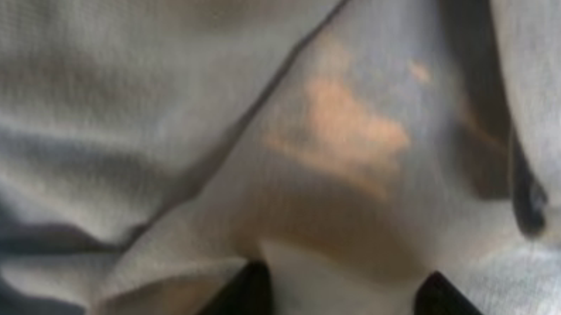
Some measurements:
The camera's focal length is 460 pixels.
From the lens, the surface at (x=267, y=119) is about 0.09 m away.
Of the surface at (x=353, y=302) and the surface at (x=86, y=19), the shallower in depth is the surface at (x=86, y=19).
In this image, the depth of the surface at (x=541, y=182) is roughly 0.06 m.
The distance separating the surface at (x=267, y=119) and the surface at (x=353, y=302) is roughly 0.05 m.
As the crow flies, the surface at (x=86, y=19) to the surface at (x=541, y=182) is 0.08 m.
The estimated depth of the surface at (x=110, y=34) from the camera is 0.08 m.
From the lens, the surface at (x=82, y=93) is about 0.08 m away.
